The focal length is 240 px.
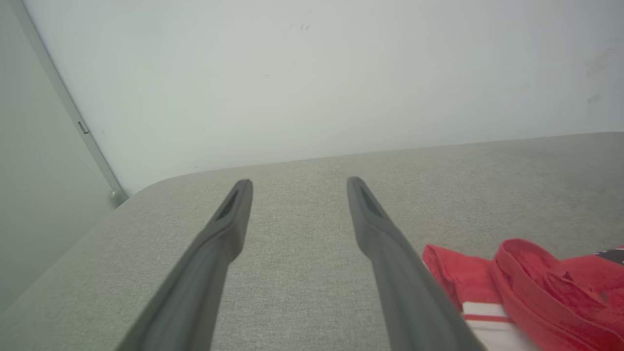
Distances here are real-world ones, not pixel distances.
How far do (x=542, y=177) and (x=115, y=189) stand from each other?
1.098 meters

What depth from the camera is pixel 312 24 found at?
21.51 inches

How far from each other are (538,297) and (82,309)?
40.4 cm

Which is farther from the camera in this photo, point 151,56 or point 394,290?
point 151,56

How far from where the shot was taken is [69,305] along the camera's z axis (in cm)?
24.4

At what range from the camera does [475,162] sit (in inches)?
15.28

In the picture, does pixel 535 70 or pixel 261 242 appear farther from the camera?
pixel 535 70

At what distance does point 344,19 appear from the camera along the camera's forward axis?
1.768ft

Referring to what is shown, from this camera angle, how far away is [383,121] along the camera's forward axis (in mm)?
641

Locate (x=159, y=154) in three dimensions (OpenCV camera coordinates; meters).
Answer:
(-0.477, -0.044, 0.731)

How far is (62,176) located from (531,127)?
1.304 metres

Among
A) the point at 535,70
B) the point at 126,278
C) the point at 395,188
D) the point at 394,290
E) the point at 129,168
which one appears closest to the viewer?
the point at 394,290

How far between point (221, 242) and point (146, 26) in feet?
2.342

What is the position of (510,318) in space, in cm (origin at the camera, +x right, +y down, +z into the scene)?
(14.2, 10.8, 16.3)

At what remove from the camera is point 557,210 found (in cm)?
26.7

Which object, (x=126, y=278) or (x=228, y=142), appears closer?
(x=126, y=278)

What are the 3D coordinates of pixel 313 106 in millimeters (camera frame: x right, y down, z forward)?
(1, -164, 630)

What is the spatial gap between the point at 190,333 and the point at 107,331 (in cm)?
25.1

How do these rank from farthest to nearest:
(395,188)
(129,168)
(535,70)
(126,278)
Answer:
1. (129,168)
2. (535,70)
3. (395,188)
4. (126,278)

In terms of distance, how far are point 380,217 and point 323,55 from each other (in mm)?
573

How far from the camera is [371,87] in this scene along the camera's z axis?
60.4 centimetres

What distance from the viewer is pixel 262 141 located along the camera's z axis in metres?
0.685

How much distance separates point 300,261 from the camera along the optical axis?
0.840ft
